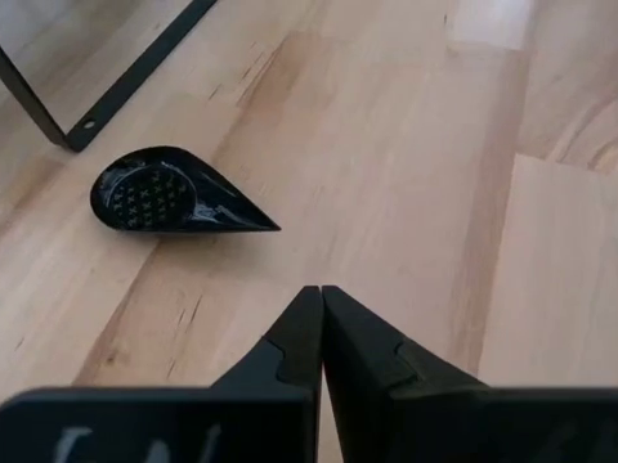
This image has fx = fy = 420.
Q: Can you see whether pixel (386, 86) or pixel (0, 326) is farther from the camera?
A: pixel (386, 86)
Q: Can you see whether pixel (44, 63) or pixel (67, 351) is farther from the camera?
A: pixel (44, 63)
Q: Can you see whether pixel (93, 156) or pixel (122, 277) is farther from the camera?
A: pixel (93, 156)
Q: Work out how far pixel (193, 322) is from the camera's viewpoint.
A: 0.165 m
